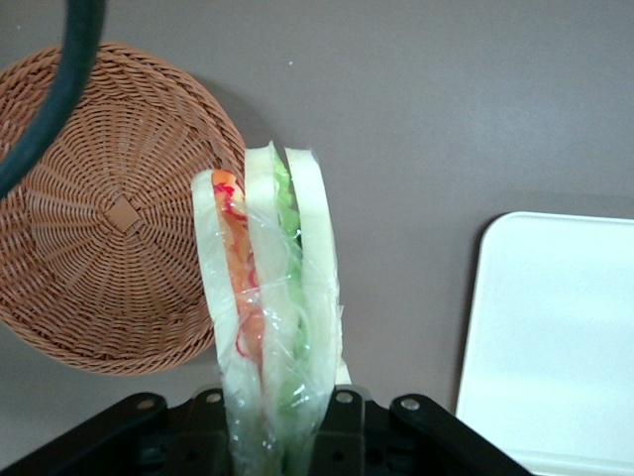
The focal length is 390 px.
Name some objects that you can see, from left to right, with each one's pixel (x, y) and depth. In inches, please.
- brown wicker basket: [100, 272]; 15.2 in
- white plastic tray: [548, 377]; 14.9 in

